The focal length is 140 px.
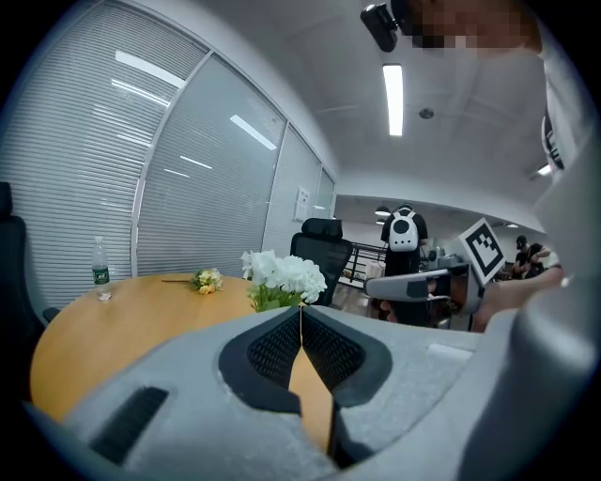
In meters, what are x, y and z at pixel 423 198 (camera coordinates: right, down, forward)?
(2.610, -0.845, 2.419)

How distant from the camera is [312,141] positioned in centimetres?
197.9

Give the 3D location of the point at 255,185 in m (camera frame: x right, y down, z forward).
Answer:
(-0.436, -0.500, 1.263)

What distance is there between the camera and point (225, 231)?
1083 millimetres

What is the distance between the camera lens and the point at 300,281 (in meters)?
0.204

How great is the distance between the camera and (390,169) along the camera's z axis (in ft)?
9.010

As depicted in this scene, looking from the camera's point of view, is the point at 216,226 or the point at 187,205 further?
the point at 216,226

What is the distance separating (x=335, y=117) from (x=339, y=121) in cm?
14.4

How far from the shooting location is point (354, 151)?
3110 millimetres

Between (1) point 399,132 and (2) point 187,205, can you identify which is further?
(1) point 399,132

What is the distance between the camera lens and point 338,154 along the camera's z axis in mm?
3058

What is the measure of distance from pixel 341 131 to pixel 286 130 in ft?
6.393

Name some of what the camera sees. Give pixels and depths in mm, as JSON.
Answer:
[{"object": "white flowers", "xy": [279, 273], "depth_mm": 201}]

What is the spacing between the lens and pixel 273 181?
1455 millimetres

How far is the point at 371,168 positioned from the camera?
294.1 centimetres

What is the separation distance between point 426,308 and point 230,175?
129.0 centimetres

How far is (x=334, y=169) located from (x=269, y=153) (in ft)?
6.812

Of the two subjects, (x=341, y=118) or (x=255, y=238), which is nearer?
(x=255, y=238)
